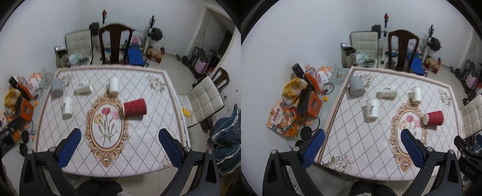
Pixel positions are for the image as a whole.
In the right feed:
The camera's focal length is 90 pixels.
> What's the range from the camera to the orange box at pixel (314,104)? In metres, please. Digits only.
0.479
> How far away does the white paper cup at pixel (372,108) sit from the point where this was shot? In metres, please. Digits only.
0.438
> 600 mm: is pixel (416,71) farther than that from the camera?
yes
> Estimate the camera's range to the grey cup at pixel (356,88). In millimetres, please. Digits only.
503
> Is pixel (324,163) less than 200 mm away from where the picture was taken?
no
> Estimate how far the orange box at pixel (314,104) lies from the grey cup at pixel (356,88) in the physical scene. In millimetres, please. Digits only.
255
